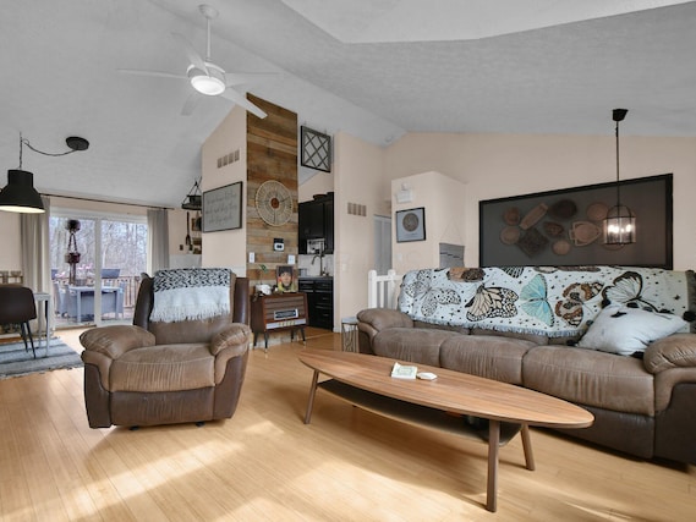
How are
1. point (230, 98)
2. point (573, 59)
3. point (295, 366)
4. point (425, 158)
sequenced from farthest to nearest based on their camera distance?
point (425, 158)
point (295, 366)
point (230, 98)
point (573, 59)

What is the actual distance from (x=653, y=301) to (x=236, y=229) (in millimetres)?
4116

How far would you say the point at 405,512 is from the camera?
144 cm

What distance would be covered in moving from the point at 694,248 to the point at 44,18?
631 cm

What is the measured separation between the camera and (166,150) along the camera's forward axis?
507 centimetres

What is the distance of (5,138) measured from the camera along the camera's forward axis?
4271 millimetres

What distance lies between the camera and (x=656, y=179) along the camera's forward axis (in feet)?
12.3

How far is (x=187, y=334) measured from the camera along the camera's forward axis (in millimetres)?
2617

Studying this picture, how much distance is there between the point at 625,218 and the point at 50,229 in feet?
25.9

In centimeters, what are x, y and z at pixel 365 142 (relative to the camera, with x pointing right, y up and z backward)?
(28, 194, -580)

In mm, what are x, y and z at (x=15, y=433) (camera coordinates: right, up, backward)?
(-2002, -1037, -2094)

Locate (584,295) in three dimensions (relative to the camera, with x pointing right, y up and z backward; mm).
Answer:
(1749, -254, -2654)

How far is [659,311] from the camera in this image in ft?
7.74

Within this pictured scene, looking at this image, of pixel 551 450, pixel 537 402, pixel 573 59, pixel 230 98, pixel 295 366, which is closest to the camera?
pixel 537 402

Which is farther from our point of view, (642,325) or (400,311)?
(400,311)

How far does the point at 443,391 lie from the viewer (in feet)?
5.57

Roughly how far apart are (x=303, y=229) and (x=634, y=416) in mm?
5179

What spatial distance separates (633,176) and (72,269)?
8.00m

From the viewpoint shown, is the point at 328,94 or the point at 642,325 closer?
the point at 642,325

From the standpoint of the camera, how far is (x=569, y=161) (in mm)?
4318

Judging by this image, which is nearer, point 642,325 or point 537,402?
point 537,402

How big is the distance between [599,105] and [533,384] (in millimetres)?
2528

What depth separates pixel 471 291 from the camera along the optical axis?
317cm
